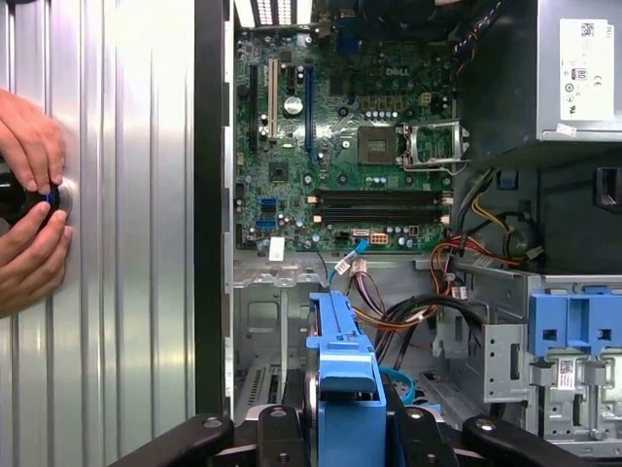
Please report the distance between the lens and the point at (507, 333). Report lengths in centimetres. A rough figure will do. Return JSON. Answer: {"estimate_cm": 29}
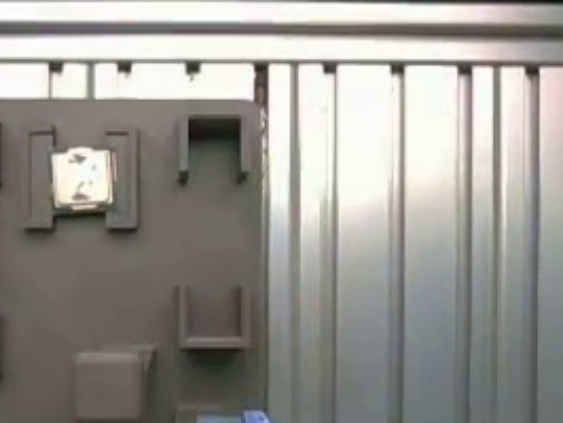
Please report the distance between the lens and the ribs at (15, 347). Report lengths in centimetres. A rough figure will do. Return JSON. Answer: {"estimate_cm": 46}
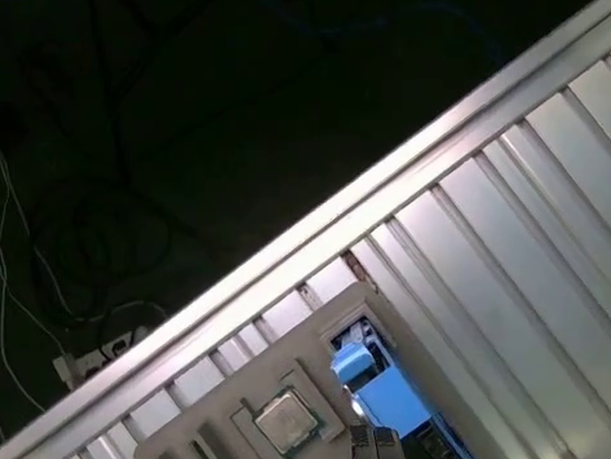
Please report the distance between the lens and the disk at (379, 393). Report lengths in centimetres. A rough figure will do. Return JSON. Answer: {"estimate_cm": 20}
